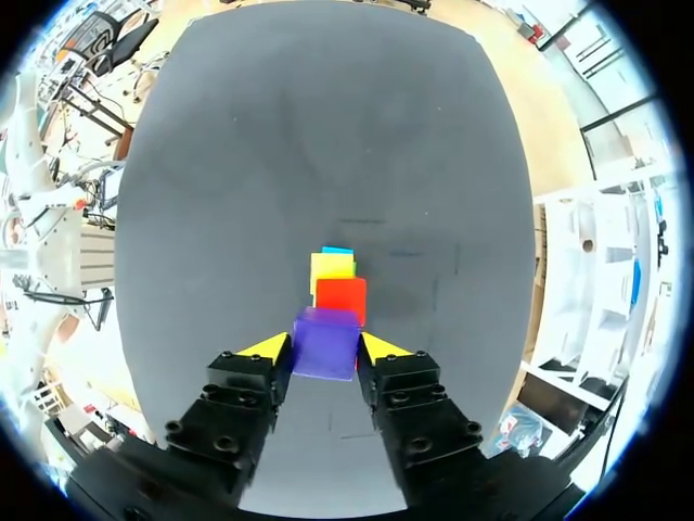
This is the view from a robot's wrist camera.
**Question:** What's the camera depth reading for pixel (140, 237)?
A) 0.24 metres B) 0.14 metres
**Answer:** A

**Question:** Estimate how far pixel (169, 329) lies from pixel (238, 350) in the physical scene.
A) 0.17 metres B) 0.10 metres C) 0.28 metres D) 0.06 metres
**Answer:** B

**Question:** please estimate depth for pixel (286, 155)
A) 0.50 metres B) 0.12 metres C) 0.06 metres D) 0.25 metres
**Answer:** D

**Question:** What depth would a depth sensor at the camera report for pixel (297, 89)?
A) 0.25 metres B) 0.13 metres C) 0.07 metres D) 0.48 metres
**Answer:** A

**Question:** Give me the direct distance from pixel (140, 237) to pixel (286, 155).
A) 0.12 metres B) 0.23 metres
**Answer:** B

**Question:** Less than 0.3 metres between the lens and pixel (324, 211)?
A) No B) Yes
**Answer:** B

